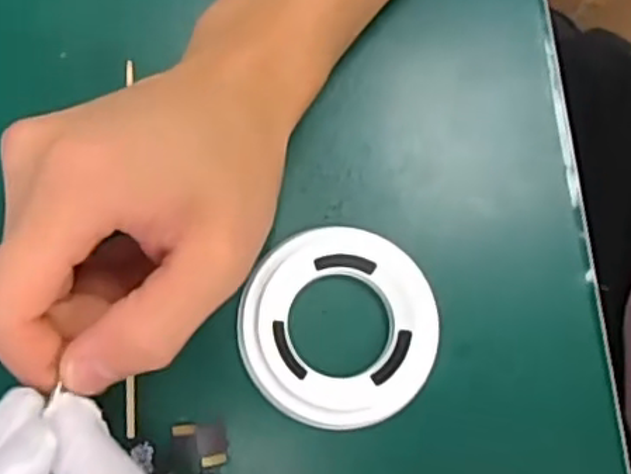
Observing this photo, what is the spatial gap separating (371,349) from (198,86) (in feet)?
0.389

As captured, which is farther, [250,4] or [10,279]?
[250,4]

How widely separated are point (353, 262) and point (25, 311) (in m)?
0.125

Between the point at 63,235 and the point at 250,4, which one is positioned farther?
the point at 250,4

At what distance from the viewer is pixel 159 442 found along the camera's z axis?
0.281 metres

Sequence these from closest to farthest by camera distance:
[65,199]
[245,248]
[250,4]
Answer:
[65,199] < [245,248] < [250,4]

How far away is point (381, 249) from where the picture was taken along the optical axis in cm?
29.6

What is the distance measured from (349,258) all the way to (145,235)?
0.300 ft

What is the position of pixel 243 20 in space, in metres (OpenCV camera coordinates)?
(-0.024, -0.073, 0.265)

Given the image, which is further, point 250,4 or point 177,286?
point 250,4

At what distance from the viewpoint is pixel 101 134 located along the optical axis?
8.49 inches

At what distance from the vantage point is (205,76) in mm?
250

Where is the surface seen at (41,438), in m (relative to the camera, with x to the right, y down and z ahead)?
(-0.070, 0.052, 0.197)

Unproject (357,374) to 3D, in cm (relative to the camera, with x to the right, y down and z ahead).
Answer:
(1.5, 5.1, 29.1)

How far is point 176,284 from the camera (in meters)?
0.220

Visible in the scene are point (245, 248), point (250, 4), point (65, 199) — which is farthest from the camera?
point (250, 4)

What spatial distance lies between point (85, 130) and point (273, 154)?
64mm

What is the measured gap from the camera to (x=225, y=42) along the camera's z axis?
26.1 cm

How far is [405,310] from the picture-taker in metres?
0.291

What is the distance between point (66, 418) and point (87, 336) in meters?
0.023

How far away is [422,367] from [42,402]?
0.136 meters

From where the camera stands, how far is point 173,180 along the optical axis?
0.726 ft

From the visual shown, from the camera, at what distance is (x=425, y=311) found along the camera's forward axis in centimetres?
29.3
